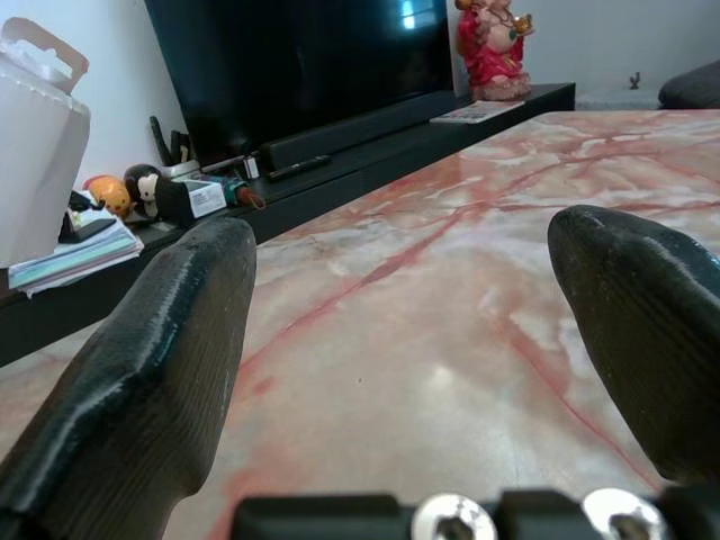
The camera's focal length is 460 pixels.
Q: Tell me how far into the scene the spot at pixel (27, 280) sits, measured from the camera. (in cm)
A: 83.6 centimeters.
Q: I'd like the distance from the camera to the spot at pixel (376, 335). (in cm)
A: 27.2 centimeters.
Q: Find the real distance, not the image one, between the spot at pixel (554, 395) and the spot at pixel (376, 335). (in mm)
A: 104 millimeters.
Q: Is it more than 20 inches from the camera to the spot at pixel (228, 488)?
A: No.
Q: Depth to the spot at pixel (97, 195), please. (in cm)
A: 113.4 centimeters.
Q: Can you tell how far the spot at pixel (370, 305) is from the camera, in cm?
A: 30.3 centimeters.
